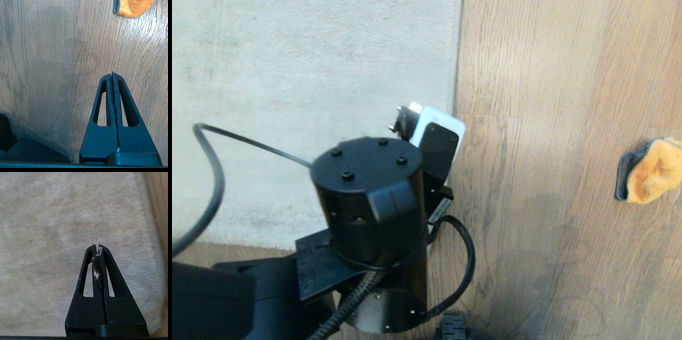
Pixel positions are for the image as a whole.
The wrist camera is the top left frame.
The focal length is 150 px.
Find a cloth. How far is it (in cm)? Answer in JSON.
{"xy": [132, 8], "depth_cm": 35.0}
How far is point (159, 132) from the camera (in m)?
0.51
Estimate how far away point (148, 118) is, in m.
0.49
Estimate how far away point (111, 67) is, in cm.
42.3
